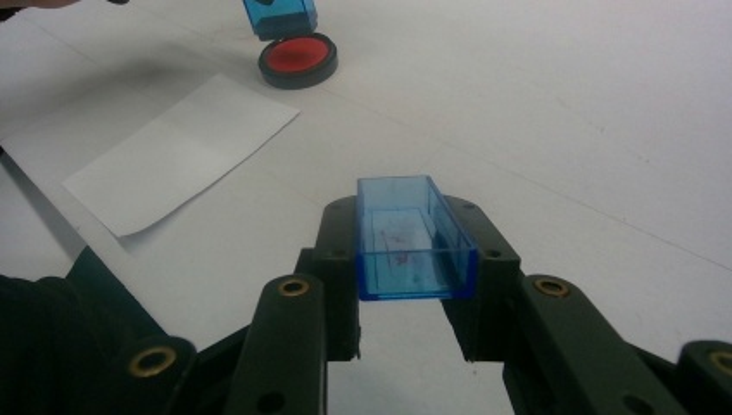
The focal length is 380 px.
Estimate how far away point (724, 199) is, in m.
0.214
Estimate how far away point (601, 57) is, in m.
0.306
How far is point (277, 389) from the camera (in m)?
0.049
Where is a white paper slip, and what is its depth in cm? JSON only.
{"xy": [176, 156], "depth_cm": 27.5}
